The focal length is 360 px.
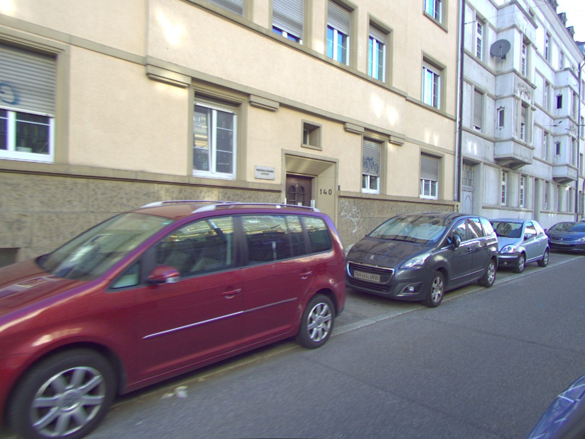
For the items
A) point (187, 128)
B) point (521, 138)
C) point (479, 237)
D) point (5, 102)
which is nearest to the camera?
point (5, 102)

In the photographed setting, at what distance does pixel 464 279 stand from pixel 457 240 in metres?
0.92

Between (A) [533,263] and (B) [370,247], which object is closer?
(B) [370,247]

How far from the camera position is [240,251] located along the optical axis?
3.44m

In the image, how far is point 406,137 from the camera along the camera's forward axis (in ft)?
42.5

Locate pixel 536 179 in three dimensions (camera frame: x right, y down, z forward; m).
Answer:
(15.42, -2.42, 23.58)

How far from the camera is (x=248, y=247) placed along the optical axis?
353cm

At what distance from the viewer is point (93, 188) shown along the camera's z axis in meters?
6.07

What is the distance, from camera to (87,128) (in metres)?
6.03

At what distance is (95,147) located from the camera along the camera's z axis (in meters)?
6.12

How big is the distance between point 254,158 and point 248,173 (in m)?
0.39

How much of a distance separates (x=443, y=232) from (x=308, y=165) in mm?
4178

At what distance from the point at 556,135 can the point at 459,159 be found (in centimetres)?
1630

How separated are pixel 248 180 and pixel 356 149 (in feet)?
13.9

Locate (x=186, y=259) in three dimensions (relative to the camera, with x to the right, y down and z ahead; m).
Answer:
(-1.21, 0.44, 4.10)

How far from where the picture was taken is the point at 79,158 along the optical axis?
5950 millimetres

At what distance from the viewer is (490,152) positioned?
18270 mm

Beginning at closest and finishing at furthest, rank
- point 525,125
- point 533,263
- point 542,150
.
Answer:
1. point 533,263
2. point 525,125
3. point 542,150

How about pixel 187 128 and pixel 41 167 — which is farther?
pixel 187 128

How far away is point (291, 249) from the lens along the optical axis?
4.13 meters

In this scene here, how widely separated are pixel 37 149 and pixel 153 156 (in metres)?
1.84

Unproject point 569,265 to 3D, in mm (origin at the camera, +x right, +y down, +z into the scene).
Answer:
(9056, 1432, 12290)
